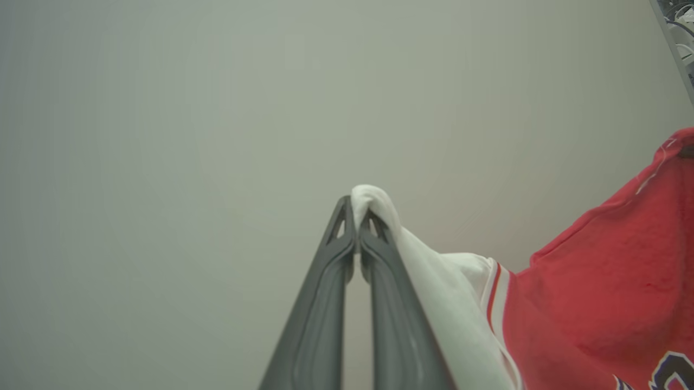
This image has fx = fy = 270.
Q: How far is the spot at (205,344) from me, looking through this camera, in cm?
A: 33.1 cm
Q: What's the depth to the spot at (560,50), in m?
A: 0.320 m
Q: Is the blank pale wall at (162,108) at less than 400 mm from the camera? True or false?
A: true
